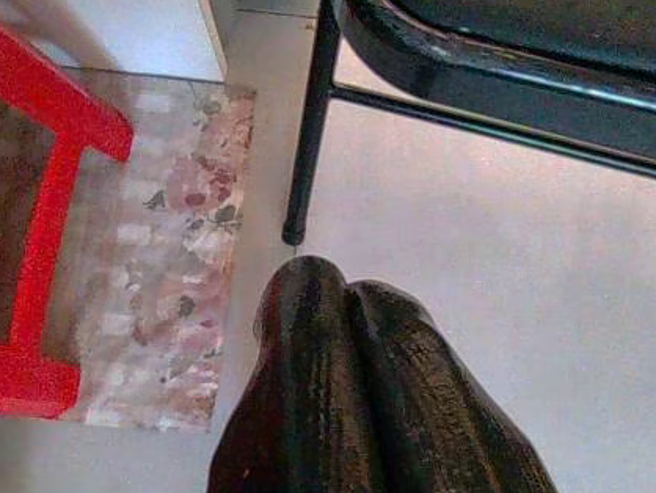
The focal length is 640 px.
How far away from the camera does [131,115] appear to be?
660 mm

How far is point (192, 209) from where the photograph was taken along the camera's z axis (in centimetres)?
64.7

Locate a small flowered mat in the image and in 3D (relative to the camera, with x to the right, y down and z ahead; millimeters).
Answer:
(165,255), at (-166, 9, 637)

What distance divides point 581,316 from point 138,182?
462 mm

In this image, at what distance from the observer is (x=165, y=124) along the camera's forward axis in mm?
661

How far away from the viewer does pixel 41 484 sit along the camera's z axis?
22.98 inches

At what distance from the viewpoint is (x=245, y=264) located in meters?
0.639

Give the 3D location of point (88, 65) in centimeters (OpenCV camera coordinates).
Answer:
(-25.1, -19.0, 65.6)

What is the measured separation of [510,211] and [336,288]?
0.599 m

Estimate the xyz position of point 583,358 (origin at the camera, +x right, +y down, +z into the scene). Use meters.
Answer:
(0.245, 0.109, 0.628)

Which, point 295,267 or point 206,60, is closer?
point 295,267

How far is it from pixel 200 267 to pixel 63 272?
140 mm

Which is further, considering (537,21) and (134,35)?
(134,35)

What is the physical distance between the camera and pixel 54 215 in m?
0.534

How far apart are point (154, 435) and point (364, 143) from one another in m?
0.361

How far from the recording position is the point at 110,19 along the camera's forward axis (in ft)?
1.820

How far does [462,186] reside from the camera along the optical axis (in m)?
0.656

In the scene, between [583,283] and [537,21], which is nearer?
[537,21]
